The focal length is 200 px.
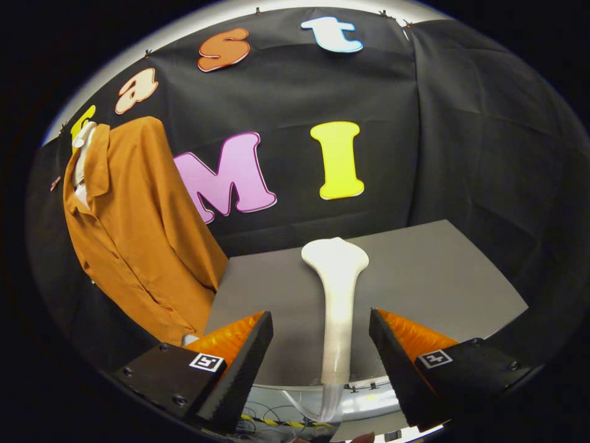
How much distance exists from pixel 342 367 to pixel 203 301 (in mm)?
287

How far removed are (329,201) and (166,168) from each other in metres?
0.629

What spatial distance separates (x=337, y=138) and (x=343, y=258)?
52.5cm

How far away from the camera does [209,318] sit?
12.46 inches

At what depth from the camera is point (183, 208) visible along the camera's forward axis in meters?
0.297

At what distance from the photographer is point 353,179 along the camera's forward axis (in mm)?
746

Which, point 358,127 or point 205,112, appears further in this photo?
point 358,127

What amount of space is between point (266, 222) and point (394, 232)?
0.527 meters

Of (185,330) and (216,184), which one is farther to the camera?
(216,184)

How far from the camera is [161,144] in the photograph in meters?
0.250

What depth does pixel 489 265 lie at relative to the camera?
0.241 meters

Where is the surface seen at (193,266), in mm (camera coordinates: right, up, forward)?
(-187, -89, 325)

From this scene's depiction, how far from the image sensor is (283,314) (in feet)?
0.983

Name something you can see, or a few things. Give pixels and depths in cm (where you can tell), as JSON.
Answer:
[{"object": "white garment steamer", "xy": [336, 295], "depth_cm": 25.8}, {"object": "grey table", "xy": [452, 277], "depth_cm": 26.1}, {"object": "yellow-black striped strip", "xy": [286, 423]}, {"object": "orange-brown shirt", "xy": [138, 234]}, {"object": "white hanger", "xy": [84, 138]}]

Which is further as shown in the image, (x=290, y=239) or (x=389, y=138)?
(x=290, y=239)

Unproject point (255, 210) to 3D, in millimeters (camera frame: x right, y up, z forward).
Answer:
(-157, 52, 782)

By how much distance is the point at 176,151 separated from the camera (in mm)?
612

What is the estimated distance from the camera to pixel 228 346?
8.9 cm
